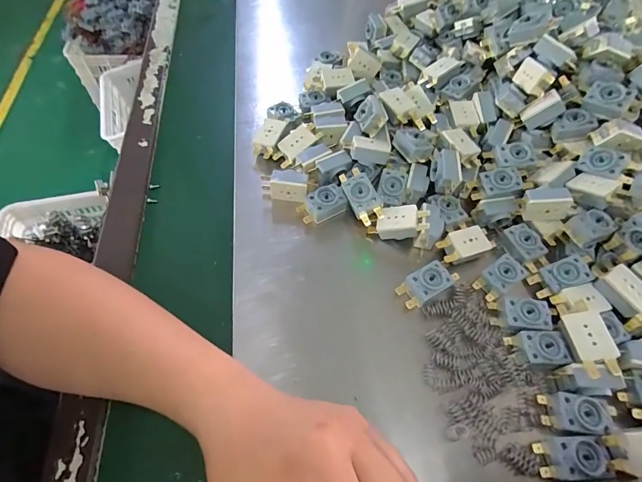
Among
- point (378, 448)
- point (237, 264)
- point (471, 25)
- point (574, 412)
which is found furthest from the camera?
point (471, 25)

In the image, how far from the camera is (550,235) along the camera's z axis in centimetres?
35.9

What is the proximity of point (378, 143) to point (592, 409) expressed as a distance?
0.288 metres

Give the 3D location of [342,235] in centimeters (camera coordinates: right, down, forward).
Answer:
(2.2, -0.5, 37.3)

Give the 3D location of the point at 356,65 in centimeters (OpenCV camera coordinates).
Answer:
(4.6, -22.7, 48.0)

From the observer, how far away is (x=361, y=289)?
13.41 inches

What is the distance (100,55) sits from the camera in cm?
134.5

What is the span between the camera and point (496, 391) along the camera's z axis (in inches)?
11.47

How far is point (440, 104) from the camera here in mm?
451

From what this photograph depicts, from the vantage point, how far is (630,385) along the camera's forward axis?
291 millimetres

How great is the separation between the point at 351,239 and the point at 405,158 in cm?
10.6

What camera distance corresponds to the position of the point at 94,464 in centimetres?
28.0

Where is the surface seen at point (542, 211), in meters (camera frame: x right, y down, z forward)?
(0.211, -0.028, 0.353)

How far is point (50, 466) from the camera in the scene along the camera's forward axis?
0.274 metres

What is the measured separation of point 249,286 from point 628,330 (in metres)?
0.329

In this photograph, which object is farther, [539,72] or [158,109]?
[158,109]

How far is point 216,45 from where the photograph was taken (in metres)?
0.609

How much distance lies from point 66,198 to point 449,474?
111.2 centimetres

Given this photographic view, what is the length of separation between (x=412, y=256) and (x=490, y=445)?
0.554ft

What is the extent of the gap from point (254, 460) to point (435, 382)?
0.164m

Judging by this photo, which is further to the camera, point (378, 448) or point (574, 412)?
point (574, 412)

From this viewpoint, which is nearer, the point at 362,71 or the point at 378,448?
the point at 378,448

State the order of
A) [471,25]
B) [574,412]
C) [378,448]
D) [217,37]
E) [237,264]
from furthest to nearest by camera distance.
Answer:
[217,37], [471,25], [237,264], [574,412], [378,448]
